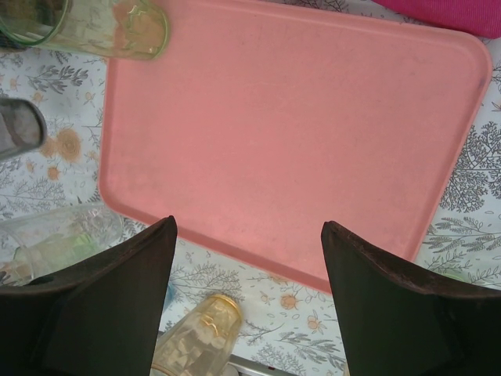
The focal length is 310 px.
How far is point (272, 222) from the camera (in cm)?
34.5
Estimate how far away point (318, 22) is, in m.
0.29
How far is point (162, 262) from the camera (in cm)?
12.8
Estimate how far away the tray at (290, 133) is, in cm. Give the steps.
Actual size ≈ 38.4 cm
Opposite edges: (104, 116), (451, 171)
Apparent size = √((451 - 104)² + (171 - 116)²) = 351 px
Depth = focal length · actual size / apparent size = 310 · 38.4 / 351 = 33.9 cm
